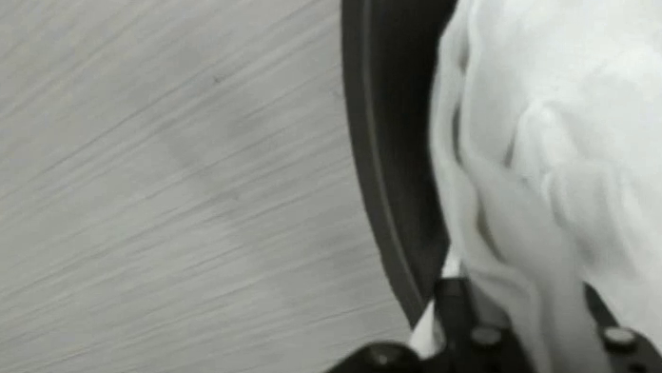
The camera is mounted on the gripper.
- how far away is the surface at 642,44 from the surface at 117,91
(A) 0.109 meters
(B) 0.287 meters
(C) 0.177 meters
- (C) 0.177 meters
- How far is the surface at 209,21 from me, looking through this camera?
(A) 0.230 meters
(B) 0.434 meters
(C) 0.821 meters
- (A) 0.230 meters
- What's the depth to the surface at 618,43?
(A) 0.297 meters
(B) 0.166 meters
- (B) 0.166 meters
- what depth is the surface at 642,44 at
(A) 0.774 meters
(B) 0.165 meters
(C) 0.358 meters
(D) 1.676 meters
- (B) 0.165 meters
